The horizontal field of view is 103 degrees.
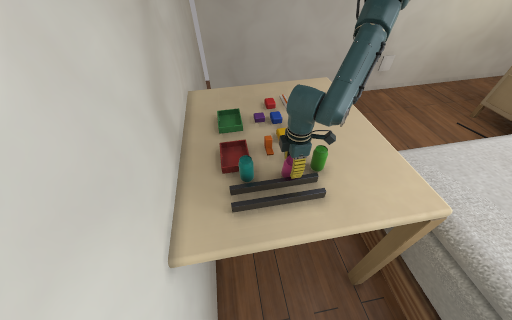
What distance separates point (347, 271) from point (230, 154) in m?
1.006

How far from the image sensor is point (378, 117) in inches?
87.76

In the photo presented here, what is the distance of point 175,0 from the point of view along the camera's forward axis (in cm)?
112.3

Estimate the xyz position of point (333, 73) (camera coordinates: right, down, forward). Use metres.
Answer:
(0.901, -1.005, 2.393)

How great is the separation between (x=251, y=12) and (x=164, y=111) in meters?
1.682

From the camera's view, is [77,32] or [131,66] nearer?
[77,32]

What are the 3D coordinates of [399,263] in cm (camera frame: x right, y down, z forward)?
(70.3, 50.7, 100.8)

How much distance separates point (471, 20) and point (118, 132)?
3.501m

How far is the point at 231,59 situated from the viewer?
2.092 meters

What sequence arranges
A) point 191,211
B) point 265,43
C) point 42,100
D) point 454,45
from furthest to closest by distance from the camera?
point 454,45 > point 265,43 > point 191,211 > point 42,100

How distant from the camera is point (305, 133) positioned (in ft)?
1.622

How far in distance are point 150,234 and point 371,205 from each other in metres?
0.586

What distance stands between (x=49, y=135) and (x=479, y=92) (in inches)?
152.26

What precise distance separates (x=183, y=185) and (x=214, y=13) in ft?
5.820

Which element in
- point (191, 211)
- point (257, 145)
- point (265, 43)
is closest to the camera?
point (191, 211)

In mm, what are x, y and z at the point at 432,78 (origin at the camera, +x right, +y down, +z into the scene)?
(2299, -1061, 2682)

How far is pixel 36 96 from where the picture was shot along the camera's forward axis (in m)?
0.218

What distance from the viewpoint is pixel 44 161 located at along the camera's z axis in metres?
0.217

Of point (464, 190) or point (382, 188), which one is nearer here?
point (382, 188)

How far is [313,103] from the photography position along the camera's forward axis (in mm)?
424

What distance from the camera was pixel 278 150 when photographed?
0.773 m

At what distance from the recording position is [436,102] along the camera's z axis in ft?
7.906

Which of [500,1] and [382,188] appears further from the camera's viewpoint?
[500,1]
